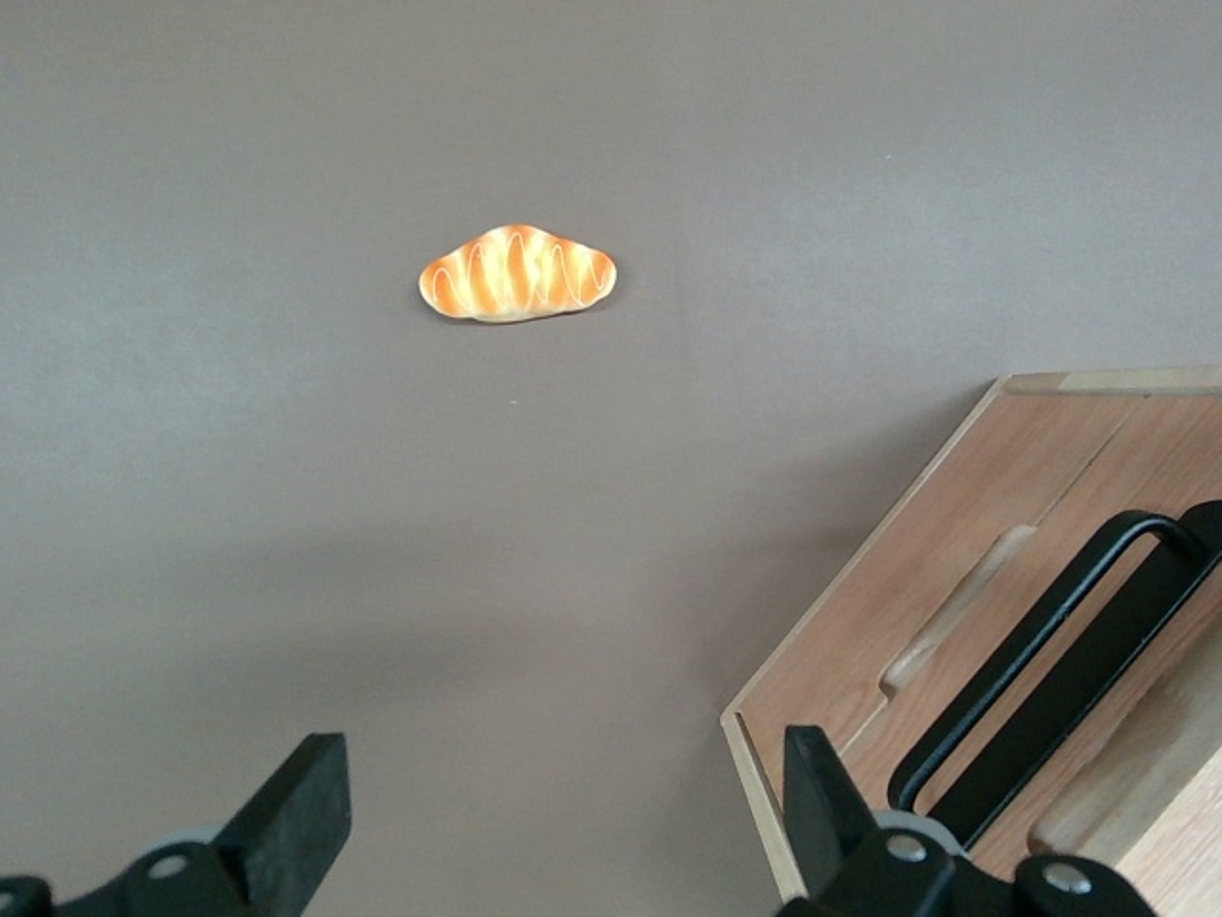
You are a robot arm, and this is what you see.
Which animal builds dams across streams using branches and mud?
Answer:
The beaver
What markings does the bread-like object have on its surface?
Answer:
It has orange and pale yellow stripes with a thin white zigzag line across it.
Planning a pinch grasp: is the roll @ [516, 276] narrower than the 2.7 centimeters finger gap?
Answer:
No
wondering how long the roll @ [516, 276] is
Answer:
Around 13 centimeters, longest side.
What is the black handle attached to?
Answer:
The wooden object
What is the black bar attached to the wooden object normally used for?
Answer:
Gripping and lifting or pulling
